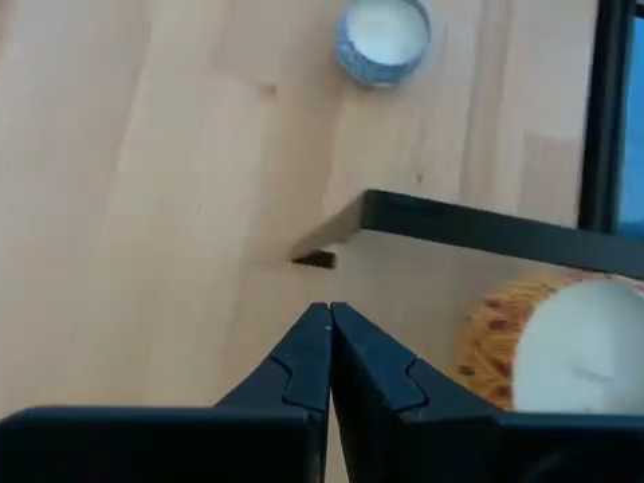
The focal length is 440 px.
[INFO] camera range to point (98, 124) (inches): 11
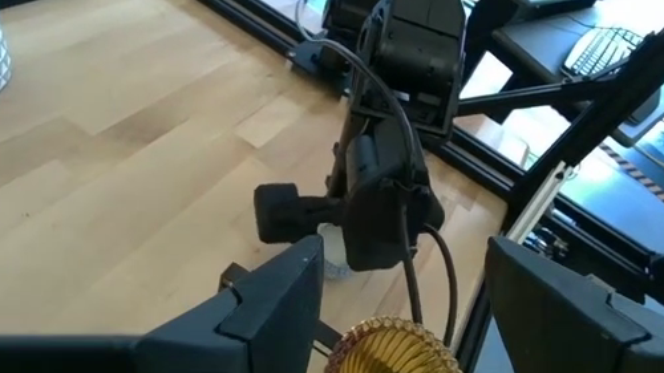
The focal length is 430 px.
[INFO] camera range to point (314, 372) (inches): 16
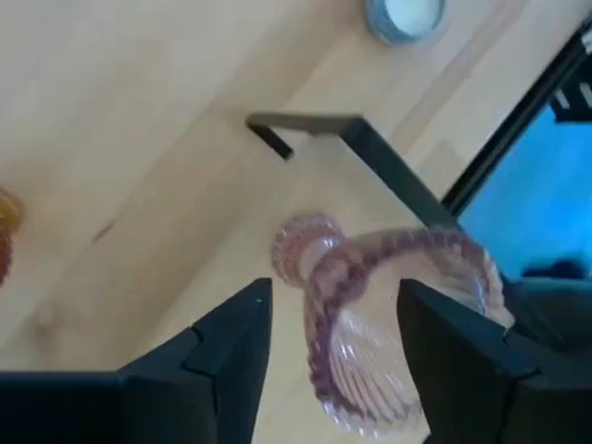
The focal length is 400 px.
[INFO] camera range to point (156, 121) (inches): 12
